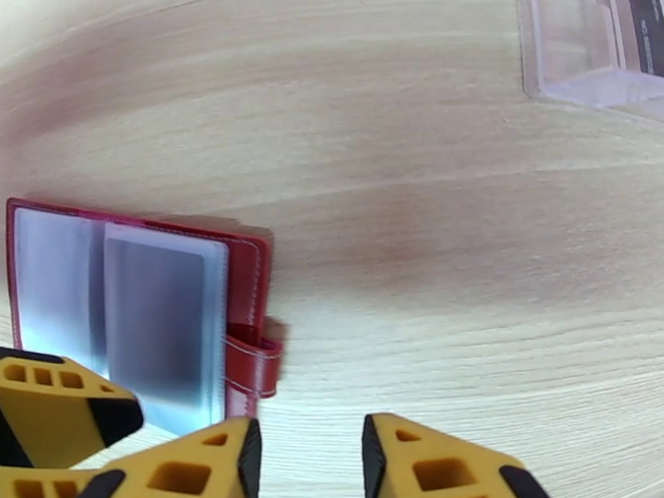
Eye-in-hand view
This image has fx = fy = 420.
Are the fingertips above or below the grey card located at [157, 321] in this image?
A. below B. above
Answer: A
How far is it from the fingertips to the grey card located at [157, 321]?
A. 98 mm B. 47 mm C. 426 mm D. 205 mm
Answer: A
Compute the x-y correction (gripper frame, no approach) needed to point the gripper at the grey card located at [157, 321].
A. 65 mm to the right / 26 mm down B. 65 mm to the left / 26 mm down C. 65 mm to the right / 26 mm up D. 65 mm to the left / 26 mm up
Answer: B
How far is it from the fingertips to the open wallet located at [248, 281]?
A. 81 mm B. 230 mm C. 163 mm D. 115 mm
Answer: A
